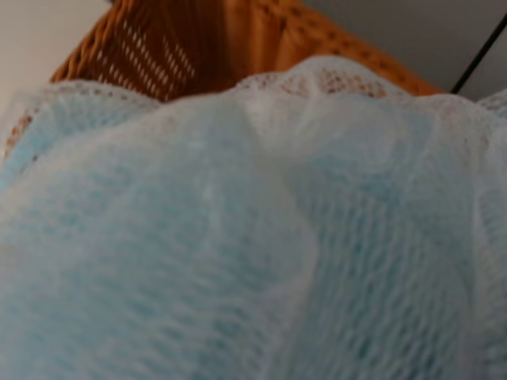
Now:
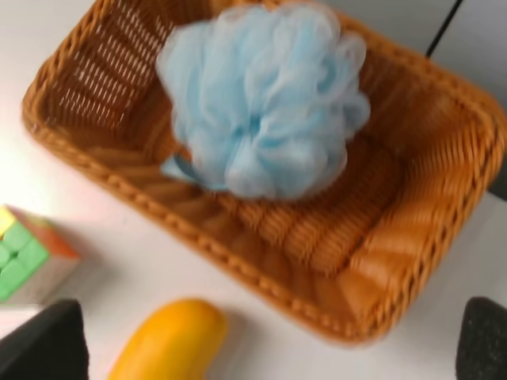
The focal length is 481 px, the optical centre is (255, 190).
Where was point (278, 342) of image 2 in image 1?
out of view
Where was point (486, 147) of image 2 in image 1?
out of view
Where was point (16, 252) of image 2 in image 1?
out of view
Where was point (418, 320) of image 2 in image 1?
out of view
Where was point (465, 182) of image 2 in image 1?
out of view
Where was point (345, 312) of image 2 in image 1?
out of view
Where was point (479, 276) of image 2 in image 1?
out of view
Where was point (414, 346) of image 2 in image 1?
out of view
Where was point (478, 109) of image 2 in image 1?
out of view
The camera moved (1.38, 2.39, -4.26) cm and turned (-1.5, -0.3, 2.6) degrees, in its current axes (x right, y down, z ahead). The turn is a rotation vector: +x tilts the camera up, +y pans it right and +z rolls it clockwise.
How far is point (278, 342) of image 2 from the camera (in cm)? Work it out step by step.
In image 1: out of view, so can't triangulate
Depth: about 39.3 cm
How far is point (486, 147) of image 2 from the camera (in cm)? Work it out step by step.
In image 1: out of view, so can't triangulate
Depth: about 32.3 cm
